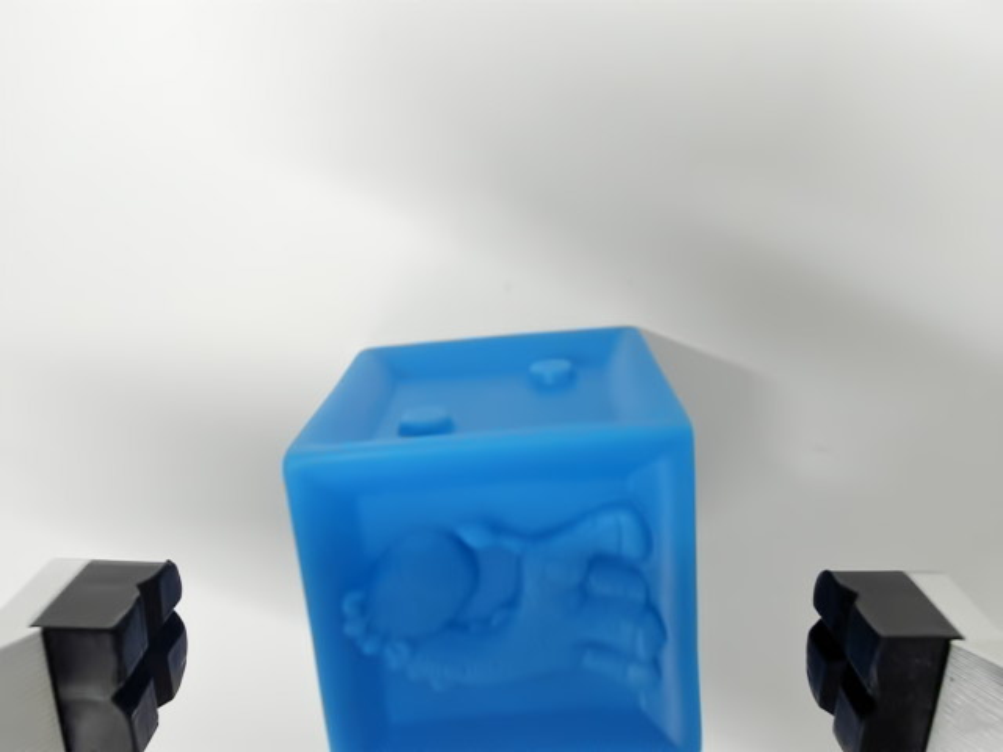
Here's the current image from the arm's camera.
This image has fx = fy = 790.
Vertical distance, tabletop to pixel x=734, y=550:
0.000 m
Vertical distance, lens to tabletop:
0.145 m
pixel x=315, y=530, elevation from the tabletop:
0.053 m
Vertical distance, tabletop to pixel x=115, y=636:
0.070 m
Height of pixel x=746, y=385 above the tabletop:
0.000 m
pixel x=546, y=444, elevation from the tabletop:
0.049 m
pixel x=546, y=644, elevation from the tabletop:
0.051 m
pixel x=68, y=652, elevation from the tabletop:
0.071 m
